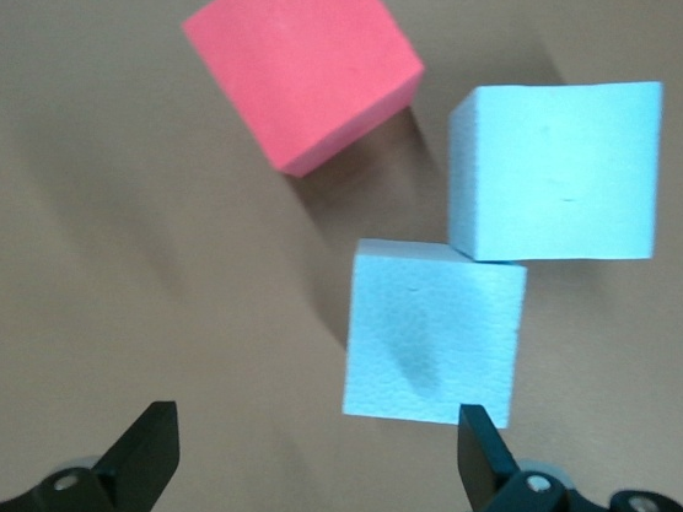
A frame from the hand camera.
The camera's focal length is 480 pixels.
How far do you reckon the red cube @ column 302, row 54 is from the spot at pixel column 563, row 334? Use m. 0.172 metres
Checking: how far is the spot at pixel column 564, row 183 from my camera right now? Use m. 0.160 metres
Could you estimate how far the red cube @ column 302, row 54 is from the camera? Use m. 0.162 metres
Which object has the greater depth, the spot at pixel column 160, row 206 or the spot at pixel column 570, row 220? The spot at pixel column 160, row 206
